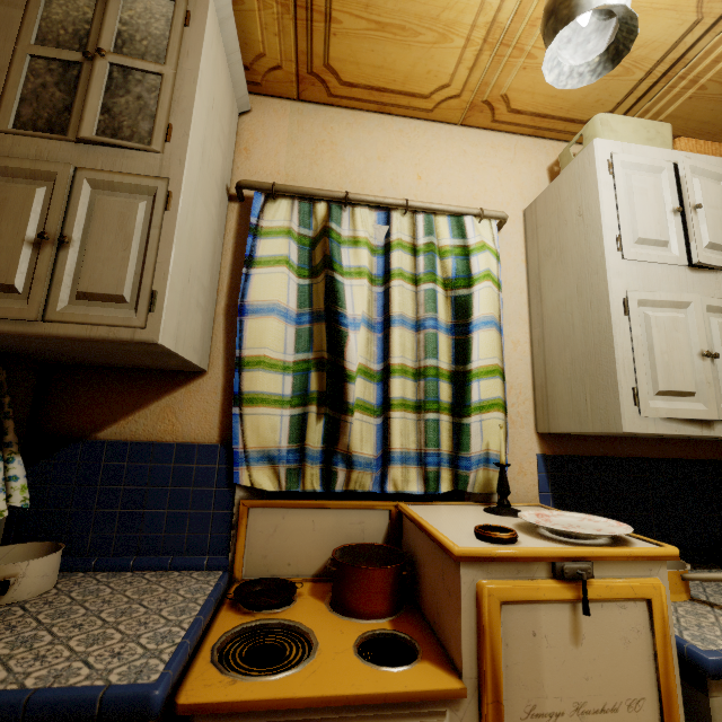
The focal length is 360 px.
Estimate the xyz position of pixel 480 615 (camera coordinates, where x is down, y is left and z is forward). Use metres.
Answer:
(0.60, -0.28, 0.85)

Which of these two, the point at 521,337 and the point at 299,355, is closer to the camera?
the point at 299,355

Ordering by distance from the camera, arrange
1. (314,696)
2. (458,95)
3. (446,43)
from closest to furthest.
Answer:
(314,696) < (446,43) < (458,95)

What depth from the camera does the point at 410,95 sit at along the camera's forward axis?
5.71 ft

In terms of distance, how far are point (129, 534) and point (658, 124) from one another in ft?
8.92

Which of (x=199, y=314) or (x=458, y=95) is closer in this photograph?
(x=199, y=314)

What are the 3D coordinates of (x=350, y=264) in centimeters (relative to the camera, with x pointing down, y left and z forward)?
(-42, 5, 157)

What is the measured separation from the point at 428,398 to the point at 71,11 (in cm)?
180

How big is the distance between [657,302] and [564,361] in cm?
36

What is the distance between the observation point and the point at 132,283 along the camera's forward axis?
1040 mm

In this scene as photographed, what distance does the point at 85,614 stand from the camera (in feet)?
3.22

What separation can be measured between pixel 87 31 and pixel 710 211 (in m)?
2.26

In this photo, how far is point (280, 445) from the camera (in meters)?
1.44

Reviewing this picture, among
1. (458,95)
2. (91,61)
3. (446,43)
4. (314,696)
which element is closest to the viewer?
(314,696)

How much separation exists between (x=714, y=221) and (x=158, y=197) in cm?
196

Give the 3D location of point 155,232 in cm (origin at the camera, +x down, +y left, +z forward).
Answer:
(-38, 61, 106)

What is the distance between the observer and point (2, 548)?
1.17m

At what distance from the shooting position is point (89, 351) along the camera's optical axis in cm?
113

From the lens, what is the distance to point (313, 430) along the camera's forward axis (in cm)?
147

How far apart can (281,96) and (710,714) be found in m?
2.66

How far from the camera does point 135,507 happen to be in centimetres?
134

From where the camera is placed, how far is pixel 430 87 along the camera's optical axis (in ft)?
5.57
